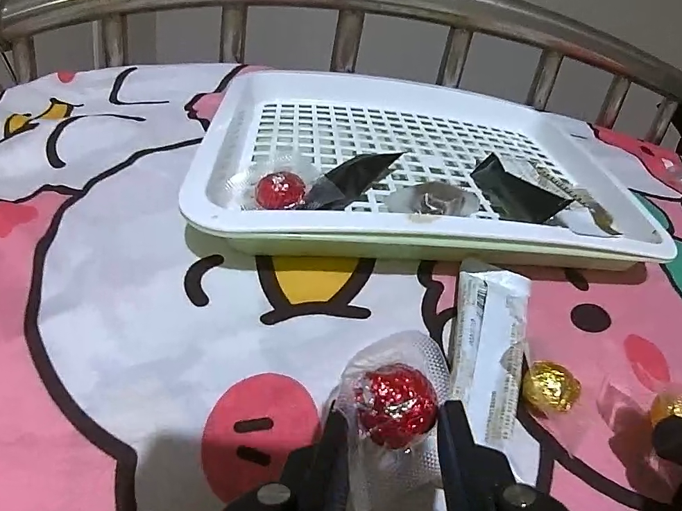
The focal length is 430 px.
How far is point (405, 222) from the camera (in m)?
0.197
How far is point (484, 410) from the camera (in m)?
0.169
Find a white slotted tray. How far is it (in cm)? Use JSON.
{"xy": [329, 118], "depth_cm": 33.4}
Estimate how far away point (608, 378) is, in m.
0.204
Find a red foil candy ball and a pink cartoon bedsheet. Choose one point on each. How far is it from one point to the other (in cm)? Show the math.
Red foil candy ball: pixel (395, 396), depth ~ 11.5 cm
Pink cartoon bedsheet: pixel (63, 362), depth ~ 14.0 cm
Offset in the image plane ~ 14.1 cm
Depth offset = 14.0 - 11.5 = 2.5 cm
Total distance = sqrt(offset in the image plane**2 + depth offset**2) = sqrt(14.1**2 + 2.5**2) = 14.3 cm
